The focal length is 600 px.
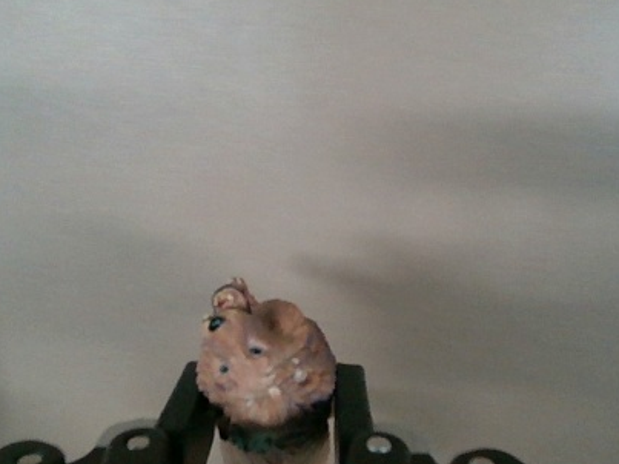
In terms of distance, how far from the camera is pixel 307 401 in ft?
0.46

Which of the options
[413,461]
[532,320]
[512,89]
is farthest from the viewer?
[532,320]

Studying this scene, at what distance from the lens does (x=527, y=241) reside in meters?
0.24

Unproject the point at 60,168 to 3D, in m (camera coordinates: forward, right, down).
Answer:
(0.255, -0.107, -0.028)

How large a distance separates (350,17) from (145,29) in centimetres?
8.4

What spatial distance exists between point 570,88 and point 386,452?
17.1cm

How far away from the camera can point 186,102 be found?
0.797 ft

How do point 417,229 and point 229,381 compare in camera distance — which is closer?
point 229,381

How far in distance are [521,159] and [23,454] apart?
0.20 m

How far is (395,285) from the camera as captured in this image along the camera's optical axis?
254 mm

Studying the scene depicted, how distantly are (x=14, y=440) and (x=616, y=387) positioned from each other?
0.28 metres

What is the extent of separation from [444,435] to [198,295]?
12.5 cm

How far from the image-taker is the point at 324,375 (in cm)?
14.5

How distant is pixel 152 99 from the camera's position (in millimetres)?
244

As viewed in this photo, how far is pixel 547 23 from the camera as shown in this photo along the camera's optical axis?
0.732 feet

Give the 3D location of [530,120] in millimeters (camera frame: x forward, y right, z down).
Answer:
(232, 87, -44)

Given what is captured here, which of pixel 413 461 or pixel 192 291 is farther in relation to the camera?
pixel 192 291

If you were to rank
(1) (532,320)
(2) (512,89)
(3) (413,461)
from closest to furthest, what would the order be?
(3) (413,461), (2) (512,89), (1) (532,320)

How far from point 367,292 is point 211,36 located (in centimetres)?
12.4

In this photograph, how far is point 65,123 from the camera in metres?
0.25

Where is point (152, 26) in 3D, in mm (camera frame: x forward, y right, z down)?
(237, -64, -83)

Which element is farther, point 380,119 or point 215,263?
point 215,263

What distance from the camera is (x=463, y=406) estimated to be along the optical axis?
26.4 cm
